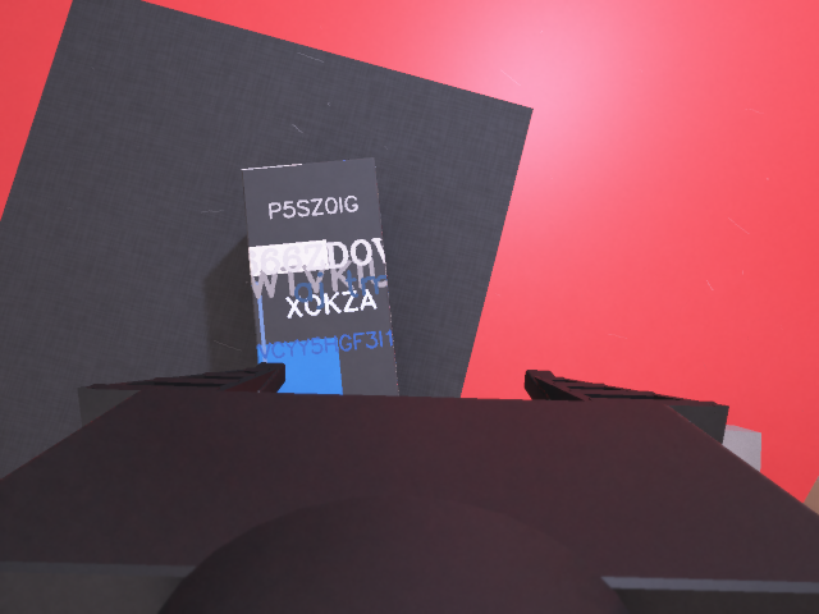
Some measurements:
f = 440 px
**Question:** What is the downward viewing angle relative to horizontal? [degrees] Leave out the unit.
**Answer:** 86

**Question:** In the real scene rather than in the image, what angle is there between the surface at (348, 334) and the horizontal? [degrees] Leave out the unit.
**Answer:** 0

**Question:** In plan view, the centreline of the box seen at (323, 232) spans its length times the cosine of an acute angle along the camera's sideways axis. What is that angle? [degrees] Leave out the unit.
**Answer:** 84

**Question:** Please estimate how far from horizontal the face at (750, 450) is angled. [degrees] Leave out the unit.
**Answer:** 0

